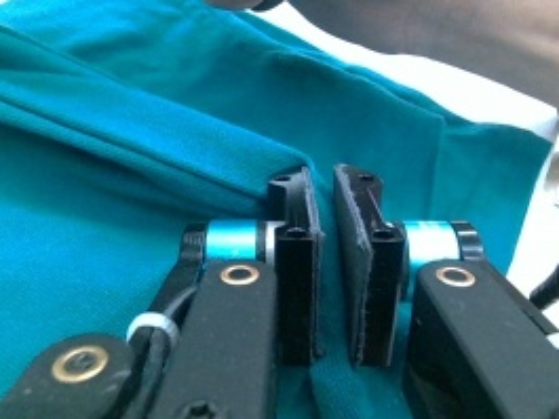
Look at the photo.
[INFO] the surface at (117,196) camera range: 14 centimetres
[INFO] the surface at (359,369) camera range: 9 centimetres
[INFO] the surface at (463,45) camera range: 14 centimetres
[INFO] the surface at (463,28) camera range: 14 centimetres
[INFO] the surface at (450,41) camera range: 14 centimetres
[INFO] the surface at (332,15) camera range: 16 centimetres
